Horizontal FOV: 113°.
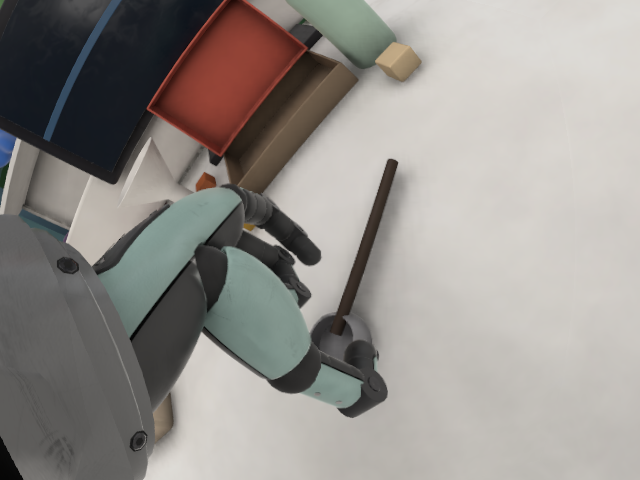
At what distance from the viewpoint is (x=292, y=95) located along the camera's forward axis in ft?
1.313

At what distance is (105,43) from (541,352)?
62.3cm

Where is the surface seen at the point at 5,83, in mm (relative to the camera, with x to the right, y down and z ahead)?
(-533, -265, 317)

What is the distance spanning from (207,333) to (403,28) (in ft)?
1.141

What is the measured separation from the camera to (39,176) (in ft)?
2.849

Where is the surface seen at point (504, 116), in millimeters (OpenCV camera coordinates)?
(118, -79, 174)

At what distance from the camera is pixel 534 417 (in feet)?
0.353

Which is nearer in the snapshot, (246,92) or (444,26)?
(444,26)

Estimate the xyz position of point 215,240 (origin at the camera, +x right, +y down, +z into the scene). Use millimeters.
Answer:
(-28, 0, 85)

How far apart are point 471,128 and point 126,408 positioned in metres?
0.222

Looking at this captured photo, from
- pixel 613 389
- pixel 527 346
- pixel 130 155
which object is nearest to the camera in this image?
pixel 613 389

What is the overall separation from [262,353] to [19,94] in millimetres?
626

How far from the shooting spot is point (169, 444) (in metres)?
0.313

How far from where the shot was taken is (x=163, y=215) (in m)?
0.082

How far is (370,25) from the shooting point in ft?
0.862

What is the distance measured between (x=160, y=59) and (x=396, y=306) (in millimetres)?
507

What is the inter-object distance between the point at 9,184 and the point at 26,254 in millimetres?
1055

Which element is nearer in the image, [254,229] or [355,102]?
[355,102]

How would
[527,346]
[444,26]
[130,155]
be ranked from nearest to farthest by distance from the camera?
1. [527,346]
2. [444,26]
3. [130,155]

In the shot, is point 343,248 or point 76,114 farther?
point 76,114

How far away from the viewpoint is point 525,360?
122 millimetres

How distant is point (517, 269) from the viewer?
141 mm

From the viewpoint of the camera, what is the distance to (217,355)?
30.2 cm
